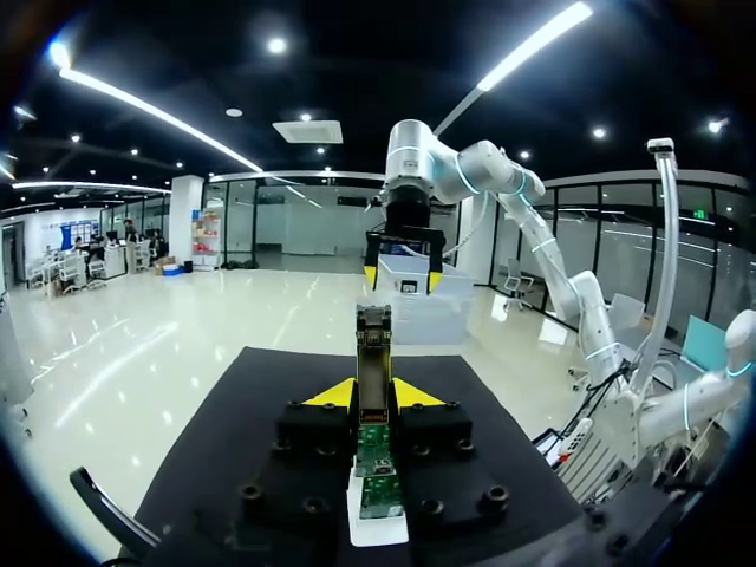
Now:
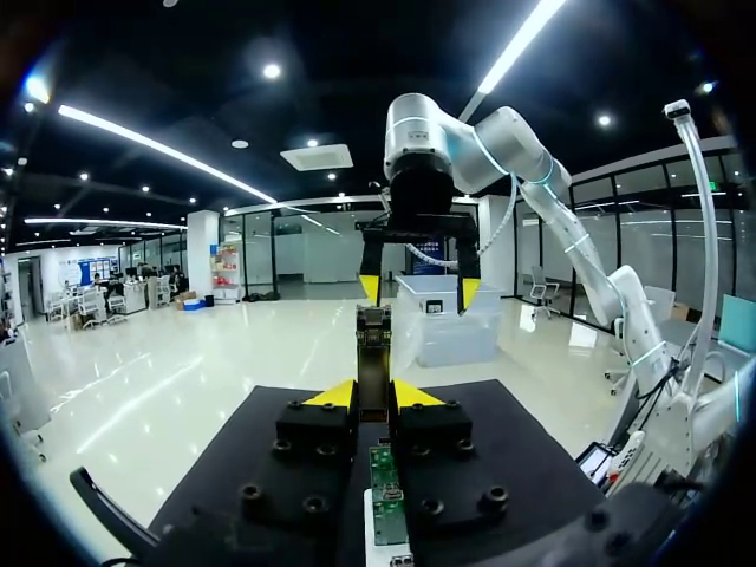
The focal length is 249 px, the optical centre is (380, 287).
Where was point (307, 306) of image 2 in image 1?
[284, 276]
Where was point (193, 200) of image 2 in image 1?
[179, 164]
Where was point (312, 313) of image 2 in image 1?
[288, 284]
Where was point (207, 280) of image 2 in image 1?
[187, 246]
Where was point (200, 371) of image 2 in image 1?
[178, 337]
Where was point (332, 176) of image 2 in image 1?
[321, 150]
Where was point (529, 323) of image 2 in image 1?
[501, 312]
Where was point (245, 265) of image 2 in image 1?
[225, 232]
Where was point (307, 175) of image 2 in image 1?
[296, 147]
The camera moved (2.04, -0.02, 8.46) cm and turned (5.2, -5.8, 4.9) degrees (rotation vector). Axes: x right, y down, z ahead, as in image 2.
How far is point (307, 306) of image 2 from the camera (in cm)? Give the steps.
Match in image 1: (284, 276)
Lens distortion: small
With the camera's turn undone = (284, 276) rotated by (-5.2, 5.8, -4.9) degrees = (312, 306)
Parallax in x = 312 − 307 = 5 px, too small to triangulate
Depth ≈ 501.1 cm
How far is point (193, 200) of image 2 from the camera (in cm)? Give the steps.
Match in image 1: (179, 164)
Lens distortion: too large to triangulate
Depth ≈ 419.0 cm
